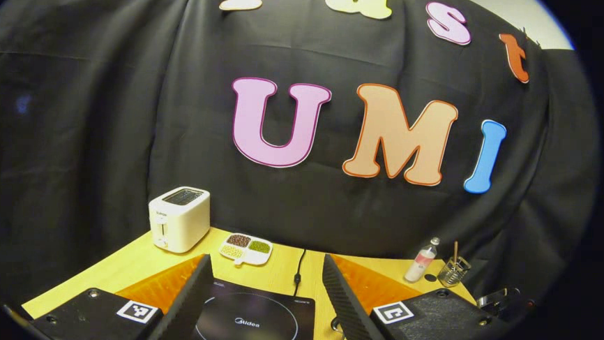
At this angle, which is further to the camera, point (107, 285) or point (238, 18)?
point (238, 18)

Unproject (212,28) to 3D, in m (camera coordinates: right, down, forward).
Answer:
(-0.303, -0.581, 0.607)

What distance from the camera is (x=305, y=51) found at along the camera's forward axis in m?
0.610

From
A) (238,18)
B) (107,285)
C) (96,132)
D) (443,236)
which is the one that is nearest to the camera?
(107,285)

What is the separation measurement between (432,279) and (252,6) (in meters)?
1.300

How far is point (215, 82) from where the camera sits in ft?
2.121

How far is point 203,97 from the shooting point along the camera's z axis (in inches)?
25.84

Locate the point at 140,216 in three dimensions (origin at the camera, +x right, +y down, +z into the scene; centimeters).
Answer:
(-60.1, 20.9, 66.8)

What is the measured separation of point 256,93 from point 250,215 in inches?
18.09

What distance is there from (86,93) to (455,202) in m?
1.316

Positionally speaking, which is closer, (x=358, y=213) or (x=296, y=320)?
(x=296, y=320)

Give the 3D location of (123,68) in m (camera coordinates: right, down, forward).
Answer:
(-0.568, -0.379, 0.478)

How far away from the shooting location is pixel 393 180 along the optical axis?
674 millimetres

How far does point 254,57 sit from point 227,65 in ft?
0.326

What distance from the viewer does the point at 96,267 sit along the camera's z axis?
32.4 centimetres

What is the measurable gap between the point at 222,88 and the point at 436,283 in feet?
3.522

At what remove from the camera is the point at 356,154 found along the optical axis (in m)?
0.652

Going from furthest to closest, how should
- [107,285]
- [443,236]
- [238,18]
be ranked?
[443,236], [238,18], [107,285]

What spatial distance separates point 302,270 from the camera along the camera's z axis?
24.55 inches

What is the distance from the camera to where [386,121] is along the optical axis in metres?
0.621

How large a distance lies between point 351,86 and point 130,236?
3.234 ft

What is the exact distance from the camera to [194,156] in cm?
69.6

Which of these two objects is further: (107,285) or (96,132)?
(96,132)
